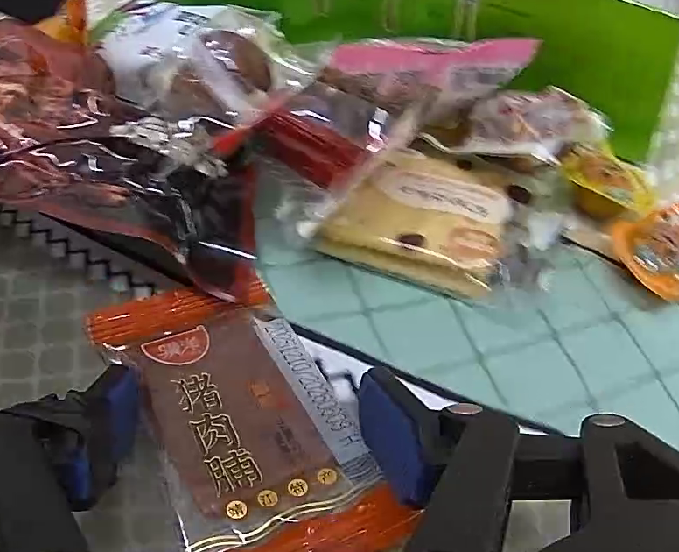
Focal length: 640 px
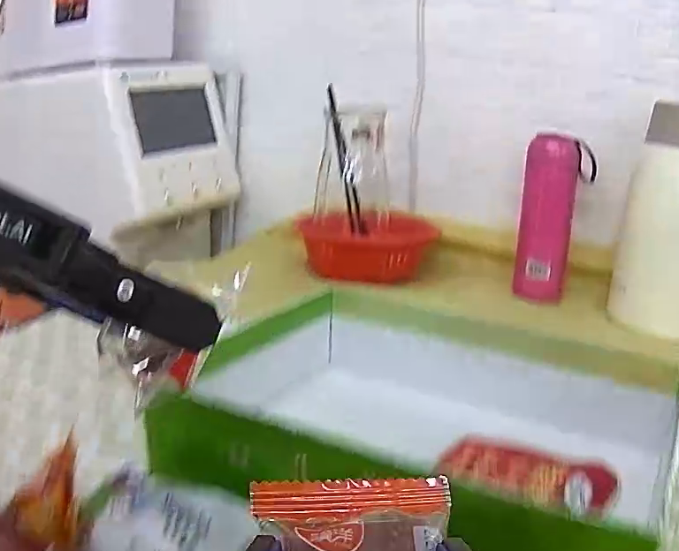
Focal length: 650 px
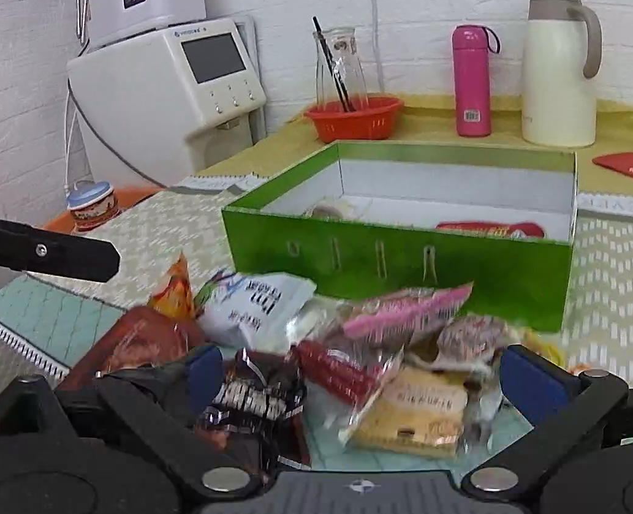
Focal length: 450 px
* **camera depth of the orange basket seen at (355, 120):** 75.2 centimeters
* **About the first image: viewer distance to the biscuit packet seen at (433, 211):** 21.0 centimeters
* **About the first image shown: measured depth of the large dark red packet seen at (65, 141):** 19.6 centimeters
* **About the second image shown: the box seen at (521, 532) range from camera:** 24.9 centimeters
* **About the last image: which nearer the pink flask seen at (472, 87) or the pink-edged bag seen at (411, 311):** the pink-edged bag
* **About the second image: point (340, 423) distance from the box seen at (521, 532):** 21.1 centimeters
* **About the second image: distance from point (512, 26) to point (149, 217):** 53.0 centimeters
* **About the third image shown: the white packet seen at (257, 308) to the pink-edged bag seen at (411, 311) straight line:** 12.4 centimeters
